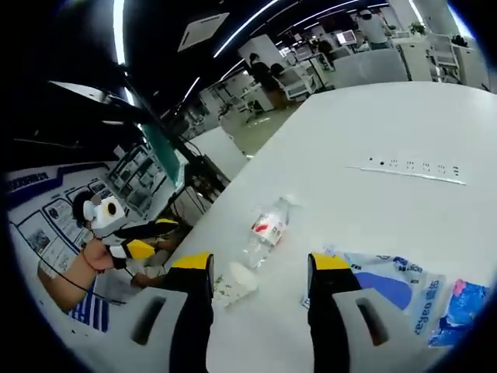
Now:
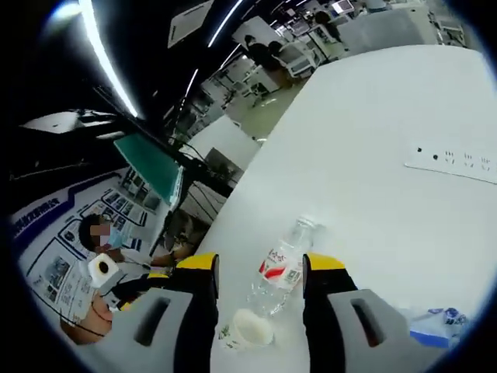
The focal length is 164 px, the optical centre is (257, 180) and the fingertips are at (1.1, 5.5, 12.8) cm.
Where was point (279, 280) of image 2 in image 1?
[266, 233]
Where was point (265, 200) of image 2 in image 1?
[256, 192]
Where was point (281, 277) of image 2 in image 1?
[267, 231]
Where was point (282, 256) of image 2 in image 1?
[267, 216]
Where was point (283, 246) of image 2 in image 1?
[268, 214]
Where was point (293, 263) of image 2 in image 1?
[276, 222]
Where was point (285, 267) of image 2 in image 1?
[270, 224]
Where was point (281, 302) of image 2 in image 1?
[265, 255]
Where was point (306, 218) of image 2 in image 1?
[286, 197]
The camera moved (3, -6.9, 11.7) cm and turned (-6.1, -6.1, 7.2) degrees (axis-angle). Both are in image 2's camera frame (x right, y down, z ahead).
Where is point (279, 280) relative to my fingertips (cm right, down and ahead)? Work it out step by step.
In image 1: (266, 233)
Lens distortion: too large to triangulate
Estimated depth ≈ 18.5 cm
Right of the camera ≈ 2.9 cm
Down from the camera ≈ 13.2 cm
Offset = (right, down, depth) - fingertips = (2.9, 13.2, 18.5) - (1.1, 5.5, 12.8) = (1.8, 7.7, 5.7) cm
Would closing now pinch that exact spot? no
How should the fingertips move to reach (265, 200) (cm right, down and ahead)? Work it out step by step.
In image 1: (256, 192)
Lens distortion: small
Without the rotation = (256, 192) rotated by (6.1, 6.1, -7.2) degrees = (274, 173)
Shift in y = 173 - 200 = -27 px
Pixels from centre = 173 - 180 = -7 px
Depth = (focal length × move down - pixels from centre × move ahead) / shift = (164 × (-6.9) - (-7) × 11.7) / (-27) = (-1131.6 - (-81.9)) / (-27) = -1049.7 / (-27) = 38.9 cm
Right of the camera = (x - centre x) × depth / focal length = (265 - 257) × 38.9 / 164 = 1.9 cm
Down from the camera = (y - centre y) × depth / focal length = (200 - 180) × 38.9 / 164 = 4.7 cm
Offset = (right, down, depth) - fingertips = (1.9, 4.7, 38.9) - (1.1, 5.5, 12.8) = (0.8, -0.8, 26.1) cm
Would closing now pinch that exact spot? no
